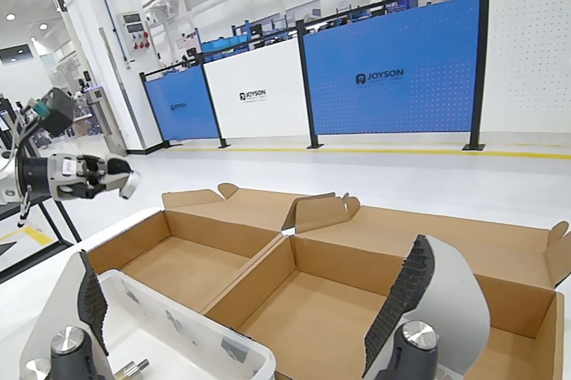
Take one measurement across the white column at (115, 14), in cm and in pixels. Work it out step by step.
Physical span ≈ 84.6 cm
Edges: (73, 27), (141, 7)
Span in pixels = √((141 − 73)² + (27 − 7)²) = 71 px
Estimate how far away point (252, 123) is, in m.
3.57
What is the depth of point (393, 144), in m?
2.83
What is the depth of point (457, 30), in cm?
210.2
